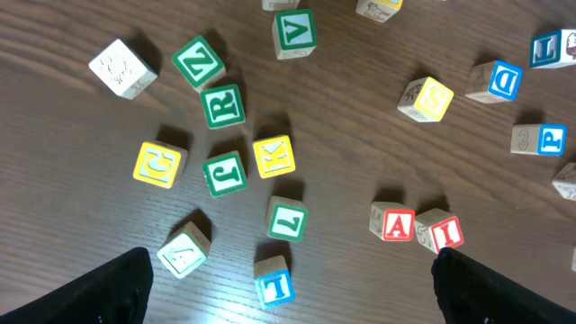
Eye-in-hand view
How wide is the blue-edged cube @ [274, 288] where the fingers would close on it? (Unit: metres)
Just about 0.030m.
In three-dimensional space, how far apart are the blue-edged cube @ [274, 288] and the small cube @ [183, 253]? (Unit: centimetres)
8.2cm or so.
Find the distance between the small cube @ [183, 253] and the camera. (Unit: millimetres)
It's 235mm away.
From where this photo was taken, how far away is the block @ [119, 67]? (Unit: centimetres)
Depth: 21.4cm.
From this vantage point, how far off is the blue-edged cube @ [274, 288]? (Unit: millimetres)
Its depth is about 249mm.
